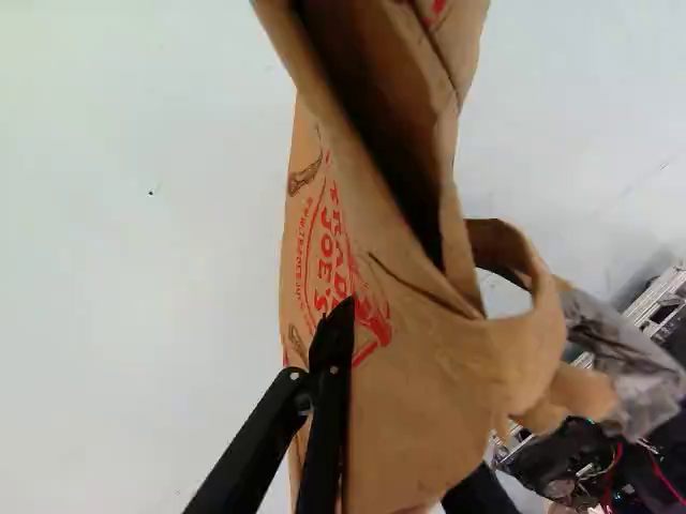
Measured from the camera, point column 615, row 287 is 45.4 cm away.
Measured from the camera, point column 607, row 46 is 33.3 cm away.
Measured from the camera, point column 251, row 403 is 60.3 cm away.
